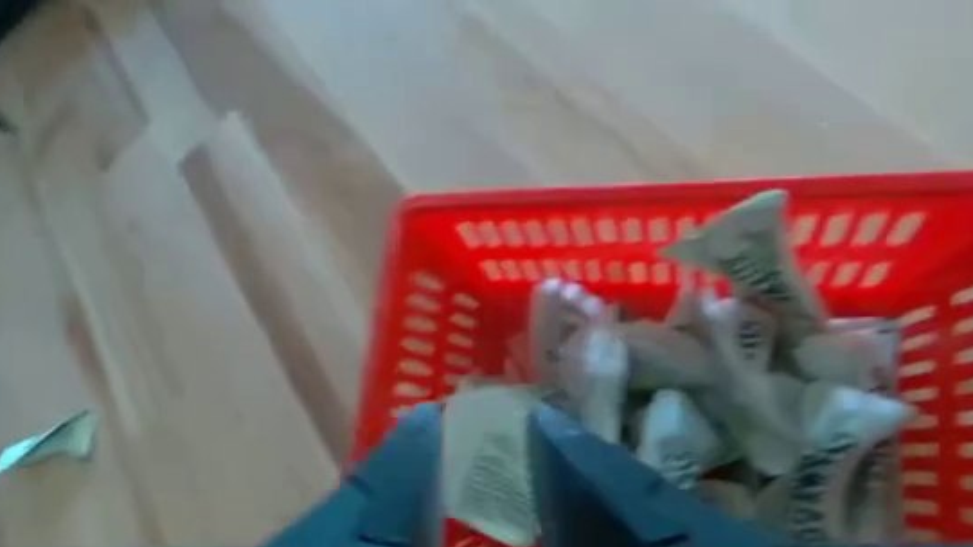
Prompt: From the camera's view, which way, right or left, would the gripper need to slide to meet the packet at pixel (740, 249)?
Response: right

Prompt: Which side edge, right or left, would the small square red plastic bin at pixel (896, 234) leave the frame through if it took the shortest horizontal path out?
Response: right

